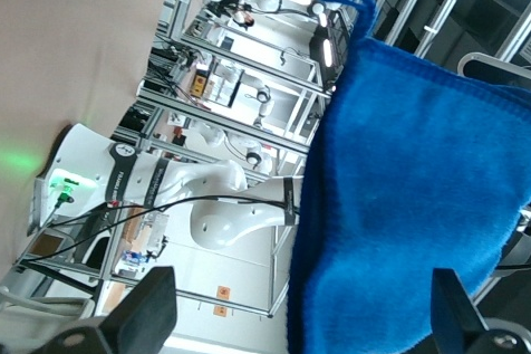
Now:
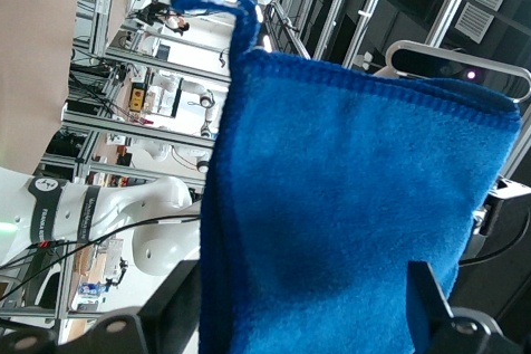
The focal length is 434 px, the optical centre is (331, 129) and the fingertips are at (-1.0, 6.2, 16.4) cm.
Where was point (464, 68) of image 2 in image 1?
out of view
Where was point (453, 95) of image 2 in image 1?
[519, 100]
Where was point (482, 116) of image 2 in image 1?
out of view
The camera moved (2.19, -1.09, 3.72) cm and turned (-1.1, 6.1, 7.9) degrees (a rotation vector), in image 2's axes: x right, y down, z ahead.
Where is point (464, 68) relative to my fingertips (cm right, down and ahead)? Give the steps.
Same point in image 1: out of view, so can't triangulate
Depth ≈ 33.9 cm
Right of the camera = (x − centre x) × depth ÷ focal length = (464 − 331) × 33.9 ÷ 434 = 10.4 cm
Down from the camera = (y − centre y) × depth ÷ focal length = (68 − 129) × 33.9 ÷ 434 = -4.8 cm
From the fingertips = (right, down, depth) − fingertips = (10.4, -4.8, 33.9) − (-1.0, 6.2, 16.4) = (11.4, -11.0, 17.5) cm
Would the fingertips close on that exact spot? no
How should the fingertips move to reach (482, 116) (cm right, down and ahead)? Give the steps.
Same point in image 1: out of view, so can't triangulate
Depth ≈ 16.8 cm
Right of the camera = (x − centre x) × depth ÷ focal length = (482 − 331) × 16.8 ÷ 434 = 5.8 cm
Down from the camera = (y − centre y) × depth ÷ focal length = (116 − 129) × 16.8 ÷ 434 = -0.5 cm
From the fingertips = (right, down, depth) − fingertips = (5.8, -0.5, 16.8) − (-1.0, 6.2, 16.4) = (6.8, -6.7, 0.4) cm
Would the fingertips close on that exact spot? no
